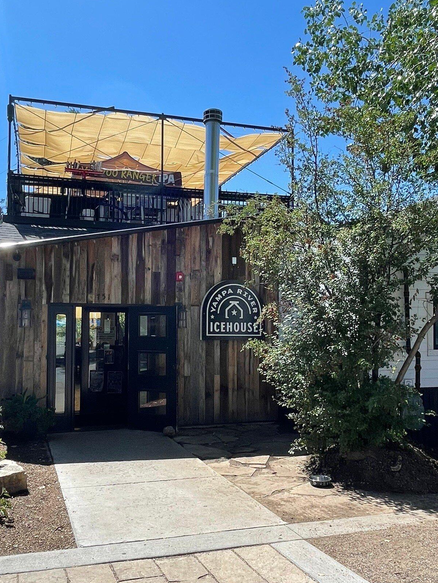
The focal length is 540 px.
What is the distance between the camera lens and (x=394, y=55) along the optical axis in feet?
34.0

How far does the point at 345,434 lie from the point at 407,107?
646cm

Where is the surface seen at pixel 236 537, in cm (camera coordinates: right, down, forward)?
(14, 203, 439)

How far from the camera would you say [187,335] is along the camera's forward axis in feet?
30.1

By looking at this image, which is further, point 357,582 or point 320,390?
point 320,390

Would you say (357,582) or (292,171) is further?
(292,171)

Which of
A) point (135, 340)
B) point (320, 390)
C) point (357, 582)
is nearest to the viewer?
point (357, 582)

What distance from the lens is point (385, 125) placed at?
20.9ft

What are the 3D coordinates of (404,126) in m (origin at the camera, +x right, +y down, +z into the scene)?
(2.26, -2.02, 6.79)

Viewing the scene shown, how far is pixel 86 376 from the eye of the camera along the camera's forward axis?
954 centimetres

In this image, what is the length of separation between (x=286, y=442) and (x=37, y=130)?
1136cm

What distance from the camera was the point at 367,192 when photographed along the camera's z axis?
6.32 metres

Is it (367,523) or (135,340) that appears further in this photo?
(135,340)

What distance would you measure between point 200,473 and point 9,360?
11.9 feet

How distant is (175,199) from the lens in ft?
47.0

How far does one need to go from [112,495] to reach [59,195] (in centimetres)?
935

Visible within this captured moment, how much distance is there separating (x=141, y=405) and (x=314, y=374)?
3.48m

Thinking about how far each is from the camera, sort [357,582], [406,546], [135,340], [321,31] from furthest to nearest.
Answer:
[321,31]
[135,340]
[406,546]
[357,582]

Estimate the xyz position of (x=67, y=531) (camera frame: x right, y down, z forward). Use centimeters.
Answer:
(-127, 201, 440)

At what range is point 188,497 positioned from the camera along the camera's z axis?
543 centimetres

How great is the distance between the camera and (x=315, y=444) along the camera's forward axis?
6507 mm

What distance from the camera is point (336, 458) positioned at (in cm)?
648

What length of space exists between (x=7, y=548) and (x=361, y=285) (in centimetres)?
446
